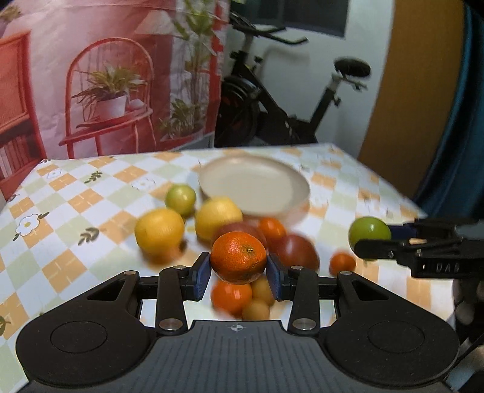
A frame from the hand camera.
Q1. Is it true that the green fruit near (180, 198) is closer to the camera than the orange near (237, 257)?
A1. no

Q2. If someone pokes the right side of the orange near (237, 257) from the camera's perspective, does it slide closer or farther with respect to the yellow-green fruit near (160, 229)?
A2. closer

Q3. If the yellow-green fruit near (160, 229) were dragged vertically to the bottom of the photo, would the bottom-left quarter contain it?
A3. yes

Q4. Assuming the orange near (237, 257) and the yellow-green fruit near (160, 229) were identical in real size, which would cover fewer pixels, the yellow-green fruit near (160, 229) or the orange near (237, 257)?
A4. the yellow-green fruit

